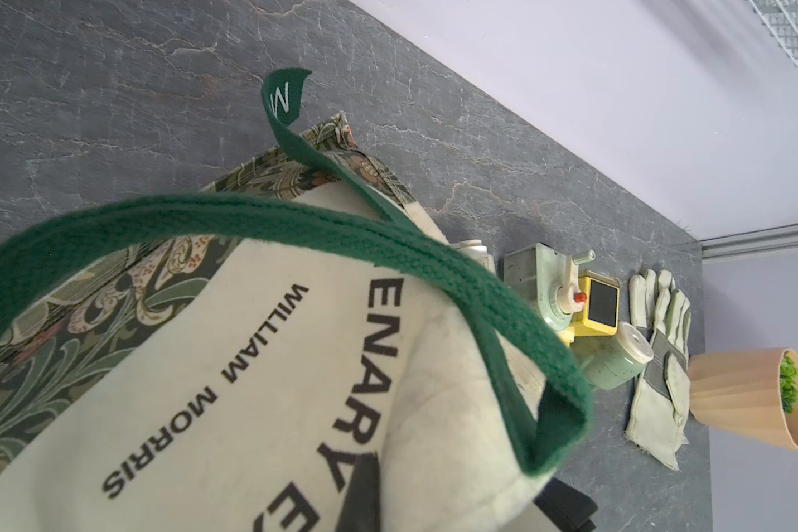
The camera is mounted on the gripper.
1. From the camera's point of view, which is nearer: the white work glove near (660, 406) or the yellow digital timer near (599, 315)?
the yellow digital timer
